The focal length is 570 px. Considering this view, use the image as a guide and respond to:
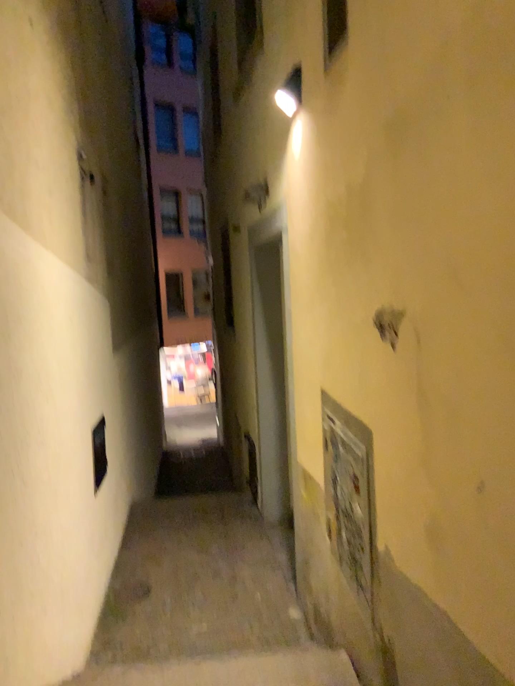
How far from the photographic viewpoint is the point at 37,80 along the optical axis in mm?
3031

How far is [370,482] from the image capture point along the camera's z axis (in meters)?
2.12

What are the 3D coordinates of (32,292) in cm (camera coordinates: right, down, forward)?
(-104, -20, 264)

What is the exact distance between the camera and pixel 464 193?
129cm

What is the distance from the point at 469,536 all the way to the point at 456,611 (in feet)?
0.80

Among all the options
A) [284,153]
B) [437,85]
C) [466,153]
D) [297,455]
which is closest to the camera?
[466,153]

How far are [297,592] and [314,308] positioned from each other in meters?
1.96

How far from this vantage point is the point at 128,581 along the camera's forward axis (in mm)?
4352

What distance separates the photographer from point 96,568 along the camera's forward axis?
406 cm

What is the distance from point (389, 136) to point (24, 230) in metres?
1.68

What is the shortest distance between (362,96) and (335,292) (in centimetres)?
82

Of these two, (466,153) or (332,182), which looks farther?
(332,182)

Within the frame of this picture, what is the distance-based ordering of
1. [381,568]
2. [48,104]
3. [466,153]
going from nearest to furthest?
[466,153], [381,568], [48,104]

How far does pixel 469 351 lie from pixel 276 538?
375 cm

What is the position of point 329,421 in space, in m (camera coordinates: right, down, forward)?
(0.34, 0.39, 2.62)

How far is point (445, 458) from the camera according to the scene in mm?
1462

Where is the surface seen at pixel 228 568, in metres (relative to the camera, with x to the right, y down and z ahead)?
(-0.21, 1.74, 4.26)

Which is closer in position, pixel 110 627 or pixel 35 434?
pixel 35 434

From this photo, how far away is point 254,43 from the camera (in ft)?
14.9

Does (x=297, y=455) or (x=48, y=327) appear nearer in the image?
(x=48, y=327)

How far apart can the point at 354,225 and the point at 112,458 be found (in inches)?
135

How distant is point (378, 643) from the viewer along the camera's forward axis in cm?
212

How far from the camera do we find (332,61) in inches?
91.3
